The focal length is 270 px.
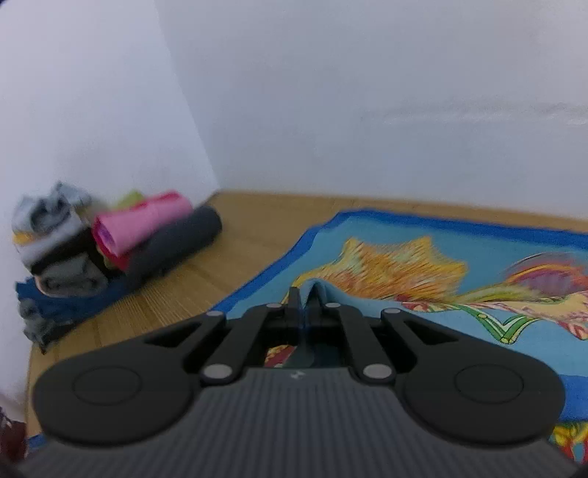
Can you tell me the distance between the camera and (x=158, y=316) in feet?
1.43

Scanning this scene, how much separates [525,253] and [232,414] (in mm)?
381

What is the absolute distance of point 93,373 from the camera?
1.95 inches

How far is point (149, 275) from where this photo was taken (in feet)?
1.80

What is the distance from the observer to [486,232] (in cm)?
33.7

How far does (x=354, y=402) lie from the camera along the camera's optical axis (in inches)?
1.97

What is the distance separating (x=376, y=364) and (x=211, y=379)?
4.0 centimetres

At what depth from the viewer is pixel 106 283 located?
0.55 metres

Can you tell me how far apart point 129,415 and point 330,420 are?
41mm

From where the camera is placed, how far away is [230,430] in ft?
0.14

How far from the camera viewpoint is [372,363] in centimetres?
6.3

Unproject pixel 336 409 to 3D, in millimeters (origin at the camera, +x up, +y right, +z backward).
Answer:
(-31, 7, -49)

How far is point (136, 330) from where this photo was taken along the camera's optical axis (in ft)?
1.37

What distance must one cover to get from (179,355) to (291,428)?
0.120ft

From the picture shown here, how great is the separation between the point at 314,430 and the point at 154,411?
0.107 feet

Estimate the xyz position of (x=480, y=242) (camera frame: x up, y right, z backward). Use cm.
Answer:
(1.5, 25.6, -32.7)

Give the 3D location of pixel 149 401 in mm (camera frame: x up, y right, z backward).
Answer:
(-32, -32, -46)
